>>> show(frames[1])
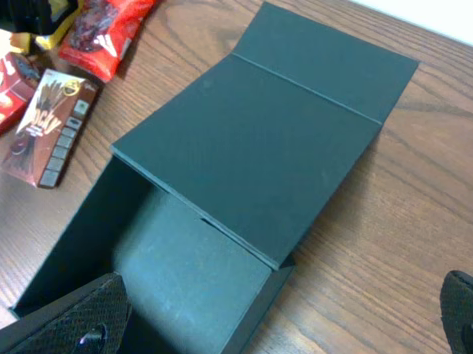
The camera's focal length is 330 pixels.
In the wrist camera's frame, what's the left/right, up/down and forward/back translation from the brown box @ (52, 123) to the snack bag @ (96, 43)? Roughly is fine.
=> right: 5 cm; up: 10 cm; forward: 1 cm
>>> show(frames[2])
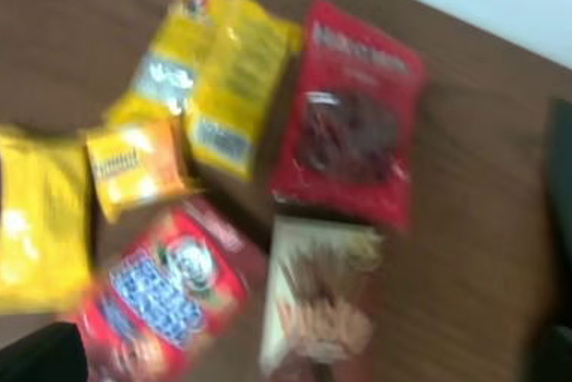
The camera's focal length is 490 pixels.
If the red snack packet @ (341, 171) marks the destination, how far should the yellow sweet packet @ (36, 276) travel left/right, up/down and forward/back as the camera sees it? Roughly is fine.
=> right: 20 cm; up: 7 cm; forward: 6 cm
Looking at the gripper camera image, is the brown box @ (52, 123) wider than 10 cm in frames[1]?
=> no
